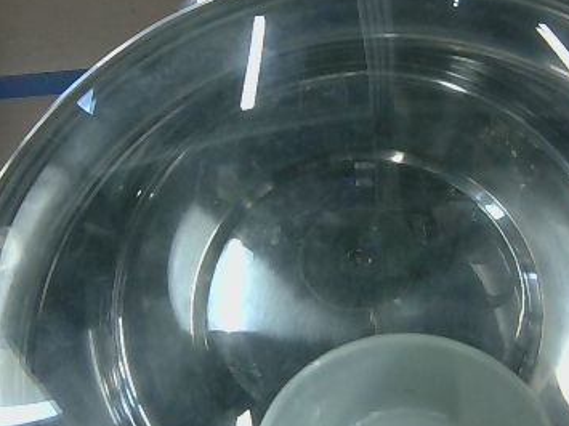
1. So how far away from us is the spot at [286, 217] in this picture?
about 261 mm
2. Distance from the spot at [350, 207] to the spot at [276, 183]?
about 29 mm
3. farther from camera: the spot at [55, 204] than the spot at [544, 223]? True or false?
false
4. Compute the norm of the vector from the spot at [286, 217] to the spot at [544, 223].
about 89 mm
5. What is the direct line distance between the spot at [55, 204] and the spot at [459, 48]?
about 114 mm
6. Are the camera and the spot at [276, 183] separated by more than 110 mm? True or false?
true
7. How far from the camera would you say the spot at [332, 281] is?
about 269 mm
